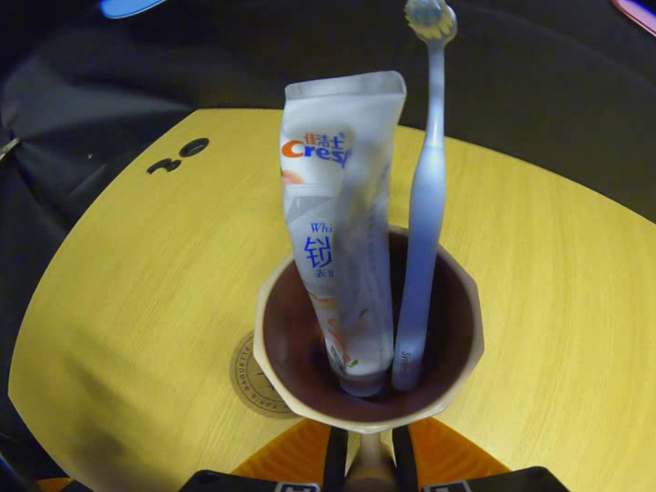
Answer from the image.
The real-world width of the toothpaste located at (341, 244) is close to 3.1 cm.
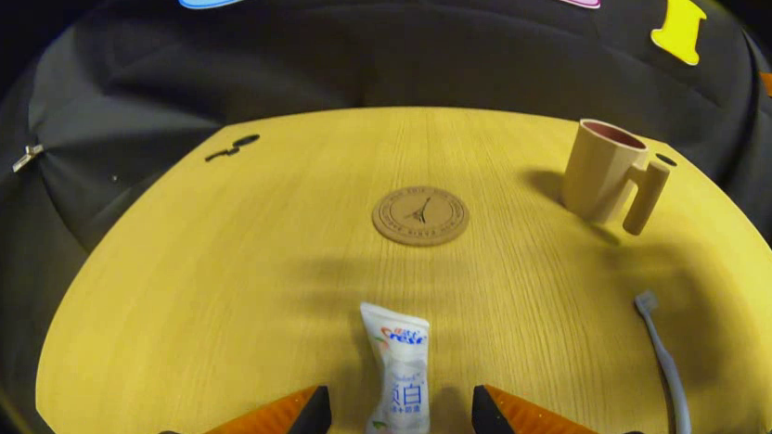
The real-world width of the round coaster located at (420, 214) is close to 9.0 cm.
